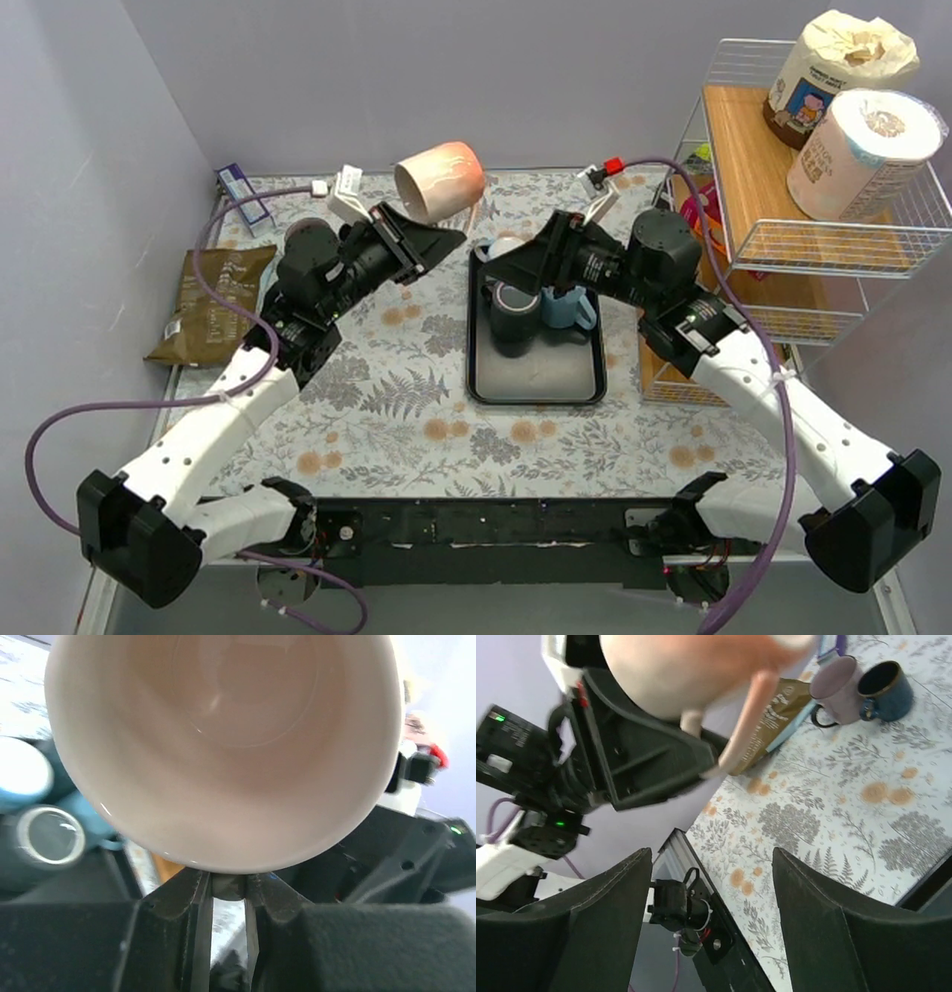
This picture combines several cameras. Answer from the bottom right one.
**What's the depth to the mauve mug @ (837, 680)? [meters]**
Roughly 0.53 m.

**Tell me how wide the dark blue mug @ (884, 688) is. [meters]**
Roughly 0.08 m.

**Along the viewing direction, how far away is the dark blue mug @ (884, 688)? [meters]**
Roughly 0.43 m.

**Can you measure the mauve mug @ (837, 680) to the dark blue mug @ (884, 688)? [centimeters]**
Roughly 12 cm.

